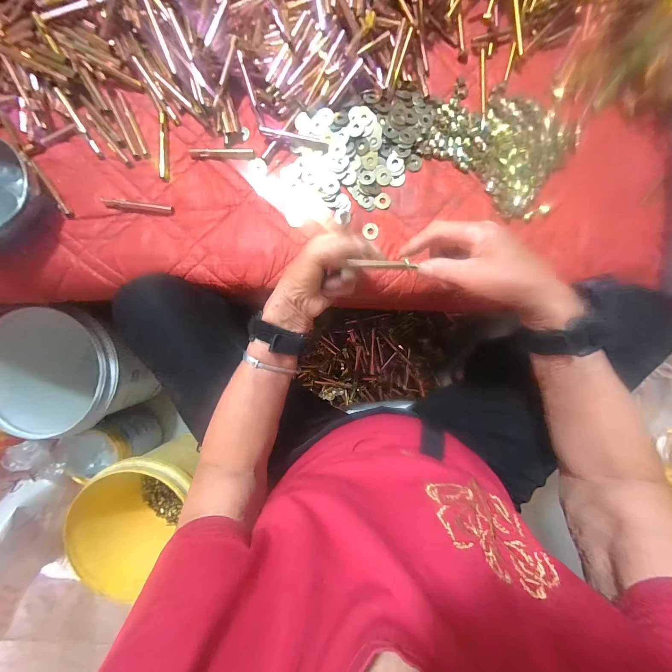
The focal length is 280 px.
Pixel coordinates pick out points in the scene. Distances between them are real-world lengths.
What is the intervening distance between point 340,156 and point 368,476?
1.289 feet

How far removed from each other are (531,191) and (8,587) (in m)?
1.241

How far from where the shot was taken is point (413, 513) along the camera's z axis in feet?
0.789

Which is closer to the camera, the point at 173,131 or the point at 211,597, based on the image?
the point at 211,597

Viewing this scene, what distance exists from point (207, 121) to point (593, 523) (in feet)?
2.053

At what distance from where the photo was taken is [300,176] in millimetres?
391

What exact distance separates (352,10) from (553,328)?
0.445m

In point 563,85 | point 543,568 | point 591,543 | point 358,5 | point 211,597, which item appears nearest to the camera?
point 211,597

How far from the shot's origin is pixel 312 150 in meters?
0.387

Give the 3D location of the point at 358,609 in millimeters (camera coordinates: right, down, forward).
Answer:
(14, 171, 178)

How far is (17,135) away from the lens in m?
0.375

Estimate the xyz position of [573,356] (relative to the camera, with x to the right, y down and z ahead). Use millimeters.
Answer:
(213, 19, 255)

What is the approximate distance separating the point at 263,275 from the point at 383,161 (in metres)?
0.222

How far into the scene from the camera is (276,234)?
385 millimetres

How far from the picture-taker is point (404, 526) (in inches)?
9.06

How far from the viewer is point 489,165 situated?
383 millimetres

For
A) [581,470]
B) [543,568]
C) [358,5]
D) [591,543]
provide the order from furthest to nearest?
1. [358,5]
2. [581,470]
3. [591,543]
4. [543,568]

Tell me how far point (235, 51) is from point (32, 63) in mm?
261

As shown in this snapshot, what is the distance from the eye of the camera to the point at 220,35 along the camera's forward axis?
1.183 feet

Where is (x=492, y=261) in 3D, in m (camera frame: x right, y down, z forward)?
(0.144, -0.068, 0.261)

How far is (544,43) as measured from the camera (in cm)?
39.0

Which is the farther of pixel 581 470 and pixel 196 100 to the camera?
pixel 196 100

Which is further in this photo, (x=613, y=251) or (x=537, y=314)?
(x=613, y=251)
